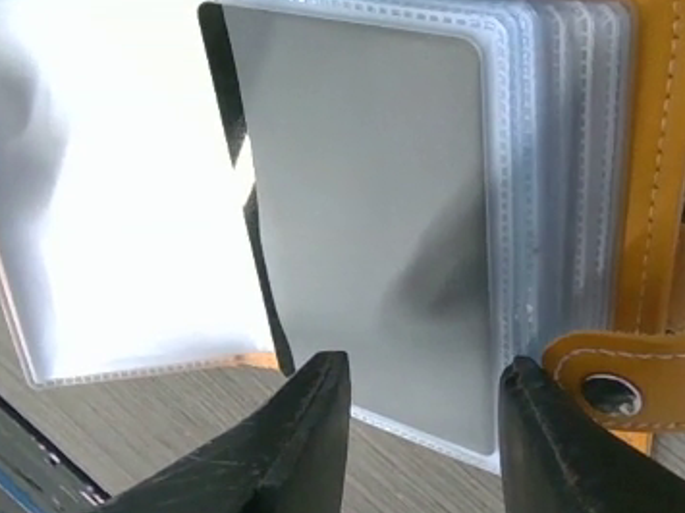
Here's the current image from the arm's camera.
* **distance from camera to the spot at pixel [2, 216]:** 7.0 inches
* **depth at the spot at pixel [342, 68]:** 5.2 inches
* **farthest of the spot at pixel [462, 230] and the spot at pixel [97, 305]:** the spot at pixel [97, 305]
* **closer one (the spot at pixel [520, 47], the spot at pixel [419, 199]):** the spot at pixel [520, 47]
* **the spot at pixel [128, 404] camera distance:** 11.1 inches
